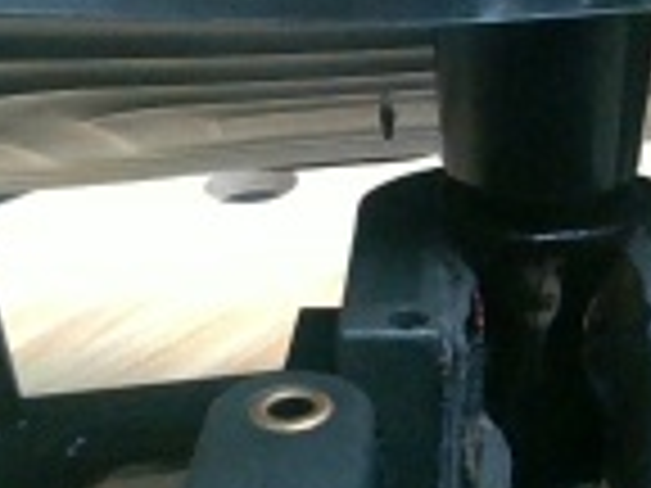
Question: In three-dimensional space, how far apart are pixel 418,422 and pixel 332,183? No need to be exact. Tell me briefly.
Answer: Going straight from pixel 418,422 to pixel 332,183 covers 447 mm.

Question: Estimate the extra distance from the camera to pixel 24,237 compared with pixel 553,51. No need to be exact. Answer in a sentence.
Answer: Behind pixel 553,51, at a greater camera distance, sits pixel 24,237, by 415 mm.

Question: How far into the scene is pixel 418,422, counting from the camera? No need to be exact. Tell me briefly.
Answer: The camera is separated from pixel 418,422 by 82 mm.

Question: How far off is pixel 553,51 from pixel 368,427? No need to be exact. Tell me briefly.
Answer: Going straight from pixel 368,427 to pixel 553,51 covers 33 mm.

Question: Estimate the distance from the camera to pixel 368,427. No need to be exact. Tell me briefly.
Answer: Measured from the camera, pixel 368,427 is 74 mm away.

Question: Distance of pixel 404,277 from the lens? No need to be exact. Tell me briefly.
Answer: From the lens, pixel 404,277 is about 89 mm away.

